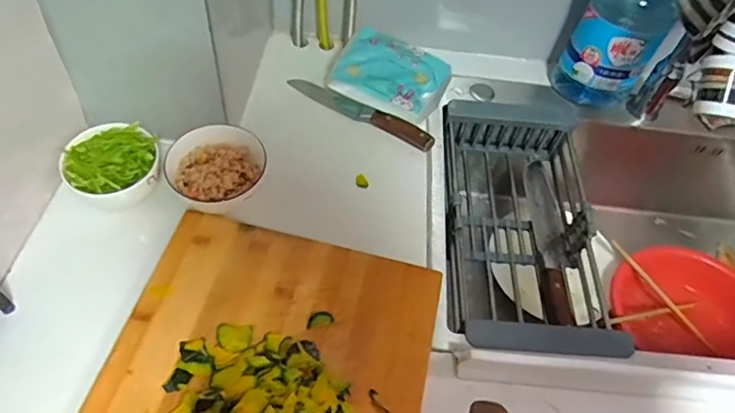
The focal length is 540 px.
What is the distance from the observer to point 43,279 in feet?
2.07

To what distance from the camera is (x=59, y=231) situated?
0.66 metres

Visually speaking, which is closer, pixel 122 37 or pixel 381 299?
pixel 381 299

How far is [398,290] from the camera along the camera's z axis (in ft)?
1.96

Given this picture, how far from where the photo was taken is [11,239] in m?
0.58

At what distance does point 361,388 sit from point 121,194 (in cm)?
33.9

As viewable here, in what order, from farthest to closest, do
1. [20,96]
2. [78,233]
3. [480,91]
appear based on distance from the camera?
[480,91], [78,233], [20,96]

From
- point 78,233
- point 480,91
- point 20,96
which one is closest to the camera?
point 20,96

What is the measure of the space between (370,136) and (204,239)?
0.893ft

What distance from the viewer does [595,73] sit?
76.4cm

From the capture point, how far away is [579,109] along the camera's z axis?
83.6 centimetres

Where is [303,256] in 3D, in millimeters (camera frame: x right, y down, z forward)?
(-72, 57, 607)

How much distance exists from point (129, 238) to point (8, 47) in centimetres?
27.5

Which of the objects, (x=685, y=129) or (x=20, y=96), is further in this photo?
(x=685, y=129)

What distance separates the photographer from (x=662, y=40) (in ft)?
2.26

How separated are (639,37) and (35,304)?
31.86 inches

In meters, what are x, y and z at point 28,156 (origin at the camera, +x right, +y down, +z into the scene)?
(-0.366, -0.053, 0.583)

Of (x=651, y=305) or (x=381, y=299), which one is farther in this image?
(x=651, y=305)

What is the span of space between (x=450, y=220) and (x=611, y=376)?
27.1 cm

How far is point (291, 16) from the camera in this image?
2.647 feet

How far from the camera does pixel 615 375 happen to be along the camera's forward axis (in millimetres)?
547

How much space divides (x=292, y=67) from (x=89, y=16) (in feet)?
0.89

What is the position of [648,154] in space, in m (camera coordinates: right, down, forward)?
(0.471, -0.088, 0.904)
